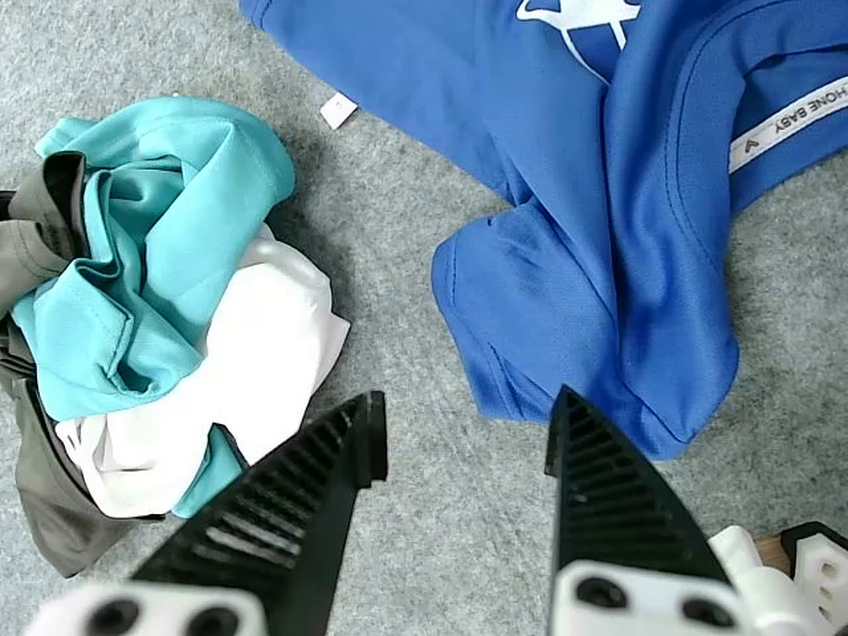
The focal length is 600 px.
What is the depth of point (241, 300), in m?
0.327
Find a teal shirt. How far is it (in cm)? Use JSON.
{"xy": [159, 225], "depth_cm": 31.6}
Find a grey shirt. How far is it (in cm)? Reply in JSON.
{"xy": [41, 489], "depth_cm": 37.5}
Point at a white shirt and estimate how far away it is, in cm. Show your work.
Location: (251, 370)
Opposite edges: (103, 498), (329, 280)
Size in the image = √((329 − 103)² + (498 − 280)²) = 314 px
Real size ≈ 18.5 cm
Depth = focal length × real size ÷ size in the image = 600 × 18.5 ÷ 314 = 35.4 cm
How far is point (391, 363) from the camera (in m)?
0.325
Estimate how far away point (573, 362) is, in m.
0.268
